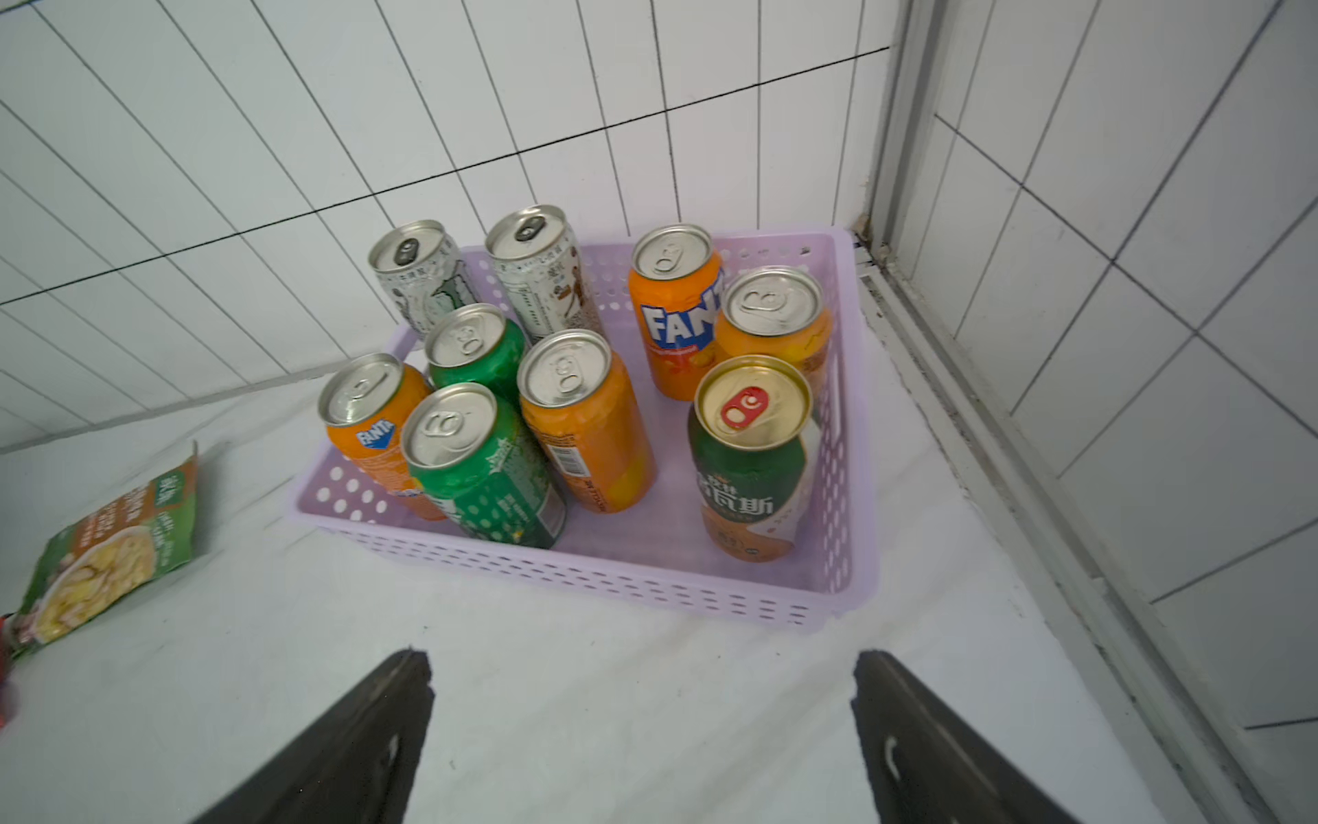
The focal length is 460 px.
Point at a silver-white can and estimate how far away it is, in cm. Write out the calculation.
Location: (419, 264)
Edge pixels: (389, 296), (458, 250)
Span in pixels = √((458 - 389)² + (296 - 250)²) = 83 px
Real span ≈ 5.6 cm
Distance = focal length × real span / span in pixels = 460 × 5.6 / 83 = 31.0 cm
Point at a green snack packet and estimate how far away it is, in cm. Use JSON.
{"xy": [130, 542], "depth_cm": 39.7}
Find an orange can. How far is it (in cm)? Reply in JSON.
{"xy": [373, 393], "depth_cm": 28.6}
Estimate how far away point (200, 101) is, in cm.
36.8
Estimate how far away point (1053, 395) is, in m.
0.327
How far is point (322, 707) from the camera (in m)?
0.293
